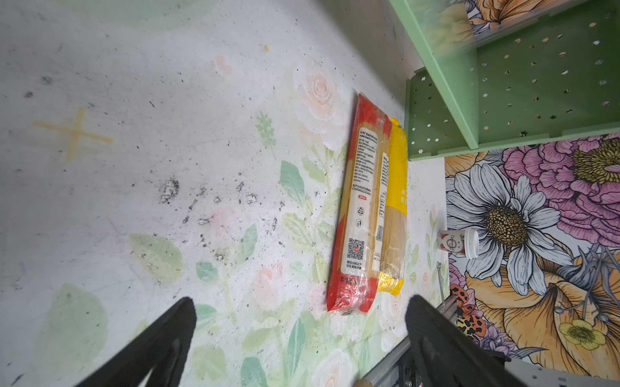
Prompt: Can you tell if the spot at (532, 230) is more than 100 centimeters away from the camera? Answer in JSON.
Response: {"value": false}

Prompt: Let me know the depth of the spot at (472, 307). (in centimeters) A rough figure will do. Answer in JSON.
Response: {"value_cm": 65}

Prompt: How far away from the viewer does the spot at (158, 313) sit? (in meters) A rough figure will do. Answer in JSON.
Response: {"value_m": 0.16}

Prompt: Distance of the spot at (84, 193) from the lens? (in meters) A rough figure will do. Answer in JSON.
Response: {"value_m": 0.13}

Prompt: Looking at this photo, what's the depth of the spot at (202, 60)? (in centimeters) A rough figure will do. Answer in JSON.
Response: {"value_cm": 19}

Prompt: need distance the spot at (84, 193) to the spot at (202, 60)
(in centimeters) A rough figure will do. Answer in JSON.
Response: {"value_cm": 13}

